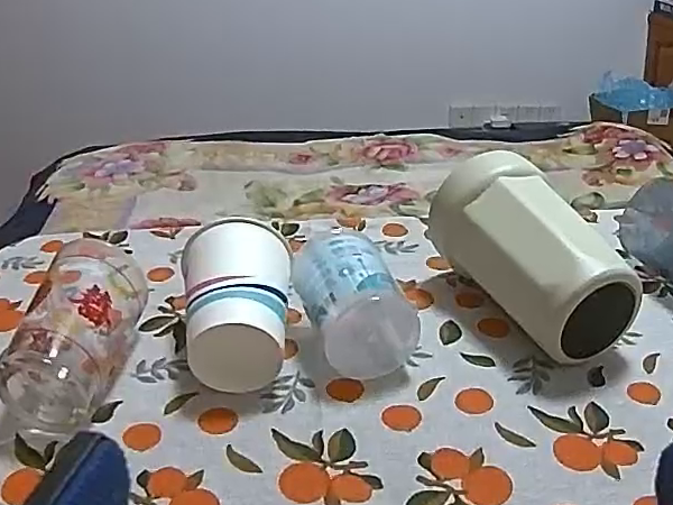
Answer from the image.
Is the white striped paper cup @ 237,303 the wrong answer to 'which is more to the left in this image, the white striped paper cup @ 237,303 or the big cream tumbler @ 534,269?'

no

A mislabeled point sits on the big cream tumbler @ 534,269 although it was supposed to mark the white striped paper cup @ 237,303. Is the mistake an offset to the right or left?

right

